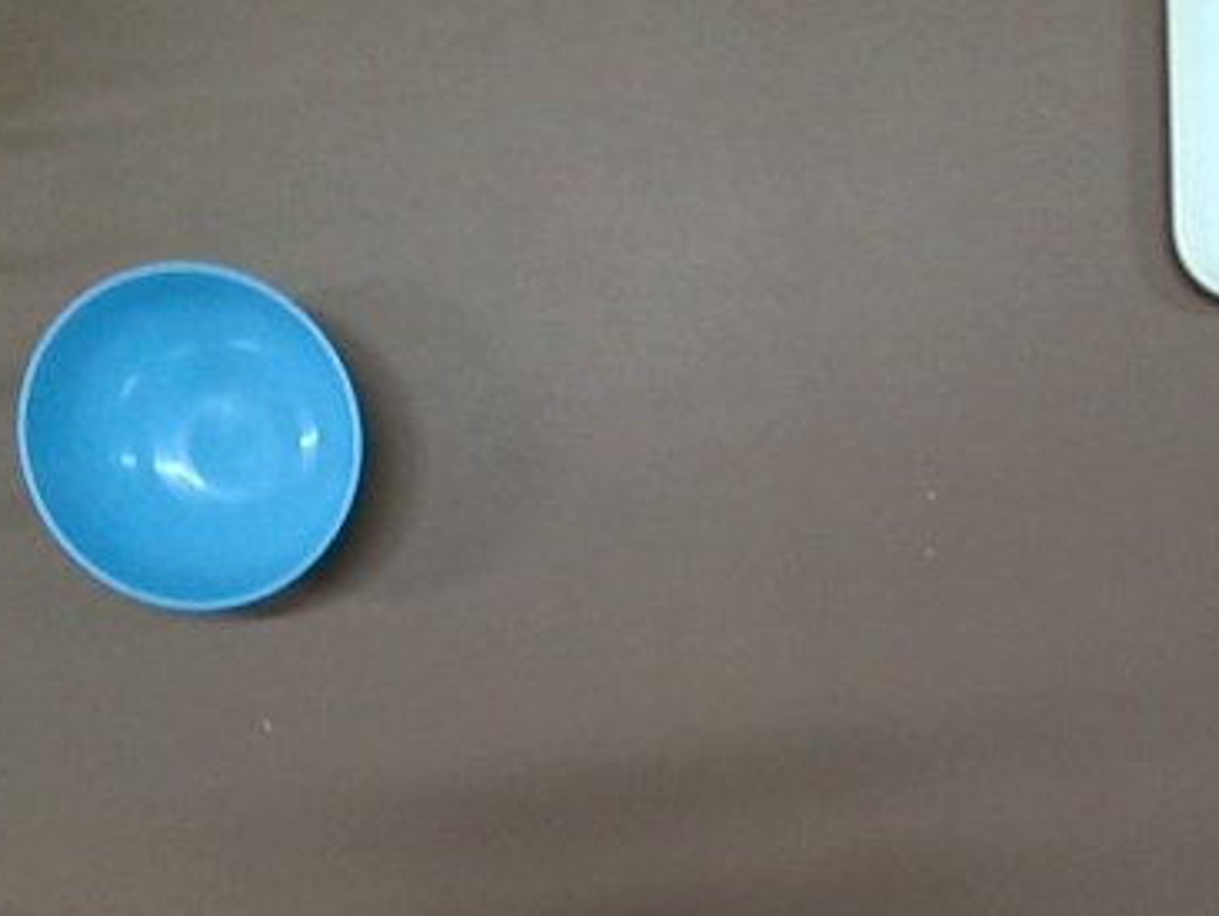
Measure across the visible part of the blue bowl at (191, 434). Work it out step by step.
Real size ≈ 13.6 cm
Edge pixels: (191, 264), (191, 611)
Size in pixels = 611 - 264 = 347 px
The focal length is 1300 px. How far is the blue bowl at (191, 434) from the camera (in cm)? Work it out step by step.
Distance = focal length · real size / size in pixels = 1300 · 13.6 / 347 = 51.0 cm
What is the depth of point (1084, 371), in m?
0.550
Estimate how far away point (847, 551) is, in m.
0.559
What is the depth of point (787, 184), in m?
0.537
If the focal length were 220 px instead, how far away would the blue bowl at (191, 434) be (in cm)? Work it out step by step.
Distance = focal length · real size / size in pixels = 220 · 13.6 / 347 = 8.6 cm
